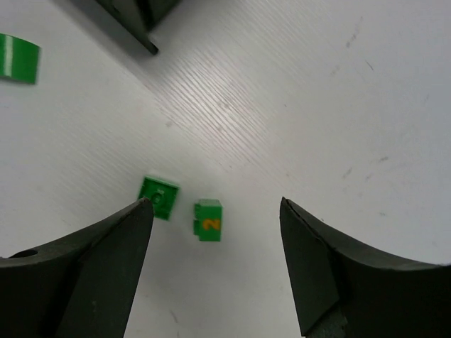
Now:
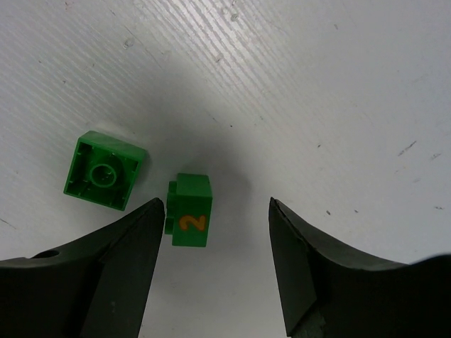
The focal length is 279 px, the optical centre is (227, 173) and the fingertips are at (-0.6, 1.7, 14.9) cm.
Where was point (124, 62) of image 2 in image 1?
[166, 135]
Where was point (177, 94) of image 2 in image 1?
[197, 150]
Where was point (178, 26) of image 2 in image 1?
[196, 113]
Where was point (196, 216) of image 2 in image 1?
[212, 220]
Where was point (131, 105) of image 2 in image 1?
[170, 159]
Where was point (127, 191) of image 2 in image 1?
[171, 208]
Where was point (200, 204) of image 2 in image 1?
[214, 211]
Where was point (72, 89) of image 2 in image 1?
[137, 151]
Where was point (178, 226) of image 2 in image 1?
[202, 227]
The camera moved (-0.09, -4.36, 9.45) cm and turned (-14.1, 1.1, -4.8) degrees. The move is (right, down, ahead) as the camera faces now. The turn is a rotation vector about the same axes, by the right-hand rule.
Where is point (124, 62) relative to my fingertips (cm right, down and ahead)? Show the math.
Match in image 1: (166, 135)
Lens distortion: small
Corrected for the turn = (166, 135) rotated by (14.1, -1.1, 4.8) degrees = (163, 55)
Parallax in x = 163 − 124 = 39 px
Pixels from centre = 163 − 227 = -64 px
Depth = (focal length × move right − pixels from centre × move ahead) / parallax = (279 × (-0.09) − (-64) × 9.45) / 39 = (-25.11 − (-604.8)) / 39 = 579.69 / 39 = 14.9 cm
Right of the camera = (x − centre x) × depth / focal length = (124 − 227) × 14.9 / 279 = -5.5 cm
Down from the camera = (y − centre y) × depth / focal length = (62 − 173) × 14.9 / 279 = -5.9 cm
From the fingertips = (right, down, depth) − fingertips = (-5.5, -5.9, 14.9) − (-0.6, 1.7, 14.9) = (-4.9, -7.6, 0.0) cm
Would the fingertips close on that exact spot? no
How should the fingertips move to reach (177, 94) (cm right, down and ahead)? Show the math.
Match in image 1: (197, 150)
Lens distortion: small
Corrected for the turn = (197, 150) rotated by (14.1, -1.1, 4.8) degrees = (195, 75)
Parallax in y = 75 − 94 = -19 px
Pixels from centre = 75 − 173 = -98 px
Depth = (focal length × move down − pixels from centre × move ahead) / parallax = (279 × (-4.36) − (-98) × 9.45) / (-19) = (-1216.44 − (-926.1)) / (-19) = -290.34 / (-19) = 15.3 cm
Right of the camera = (x − centre x) × depth / focal length = (177 − 227) × 15.3 / 279 = -2.7 cm
Down from the camera = (y − centre y) × depth / focal length = (94 − 173) × 15.3 / 279 = -4.3 cm
From the fingertips = (right, down, depth) − fingertips = (-2.7, -4.3, 15.3) − (-0.6, 1.7, 14.9) = (-2.1, -6.0, 0.4) cm
Would the fingertips close on that exact spot? no
